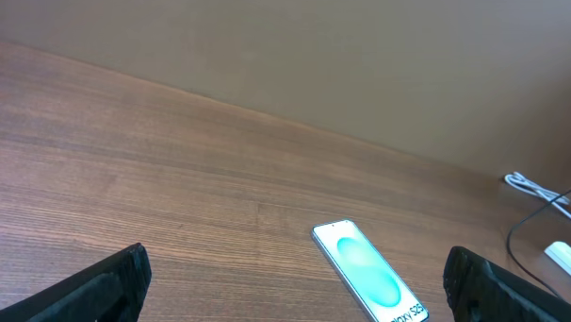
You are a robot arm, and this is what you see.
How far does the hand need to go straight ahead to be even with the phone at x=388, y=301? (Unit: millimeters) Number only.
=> 148
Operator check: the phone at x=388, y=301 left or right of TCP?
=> right
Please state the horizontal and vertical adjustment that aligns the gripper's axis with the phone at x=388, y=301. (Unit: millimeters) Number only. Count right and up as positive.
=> 92, -209
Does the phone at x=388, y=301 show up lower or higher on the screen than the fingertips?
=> lower
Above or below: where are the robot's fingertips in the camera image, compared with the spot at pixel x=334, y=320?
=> above
